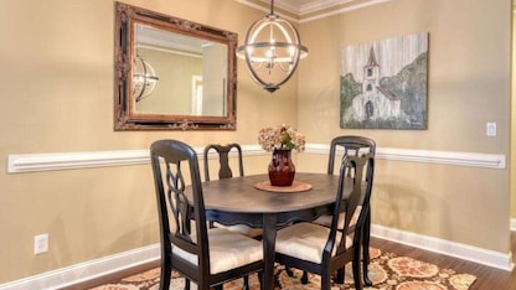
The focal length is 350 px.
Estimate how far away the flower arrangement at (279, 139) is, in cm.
229.3
